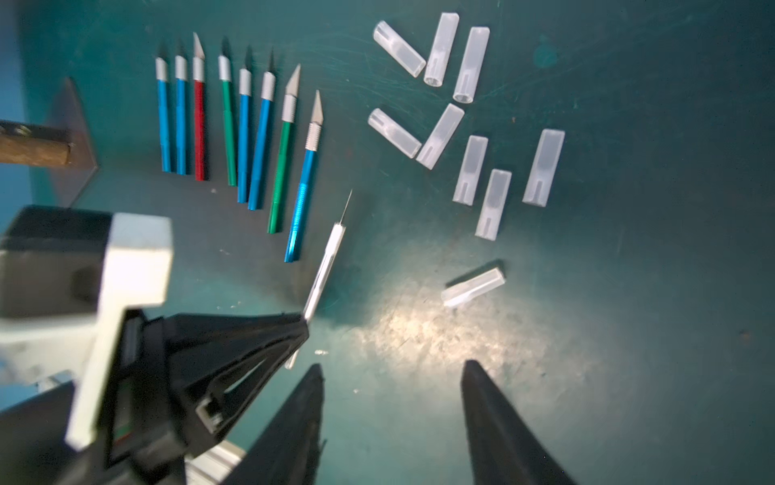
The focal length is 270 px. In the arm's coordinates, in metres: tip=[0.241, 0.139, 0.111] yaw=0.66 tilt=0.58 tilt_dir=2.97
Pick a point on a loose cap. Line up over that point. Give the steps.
Loose cap: at (473, 287)
Where the gripper would land: (450, 298)
Offset right in the picture: about 0.016 m
Offset up in the picture: about 0.009 m
Picture right, in the arm's axes = (cos(yaw), sin(yaw)) = (cos(0.66), sin(0.66)) = (0.790, 0.613)
Picture up, in the arm's axes = (-sin(yaw), cos(yaw)) = (-0.613, 0.790)
Move = offset right * picture right + offset up * picture up = 0.016 * (0.790, 0.613) + 0.009 * (-0.613, 0.790) = (0.007, 0.017) m
New position = tip + move = (0.241, 0.139) + (0.007, 0.017) = (0.248, 0.156) m
Length of the move = sqrt(0.007^2 + 0.017^2) = 0.018 m
Lined up before the move (within 0.02 m)? 0.018 < 0.02, so yes
